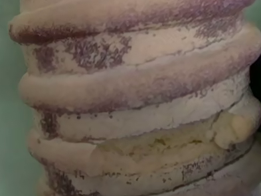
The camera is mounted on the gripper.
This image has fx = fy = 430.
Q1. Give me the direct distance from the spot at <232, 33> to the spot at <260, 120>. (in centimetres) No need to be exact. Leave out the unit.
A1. 2

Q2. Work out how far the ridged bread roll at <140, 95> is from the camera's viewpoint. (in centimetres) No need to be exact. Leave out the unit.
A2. 10

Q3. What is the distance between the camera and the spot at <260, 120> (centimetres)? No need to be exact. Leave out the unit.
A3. 11

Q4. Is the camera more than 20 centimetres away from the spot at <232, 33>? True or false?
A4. False

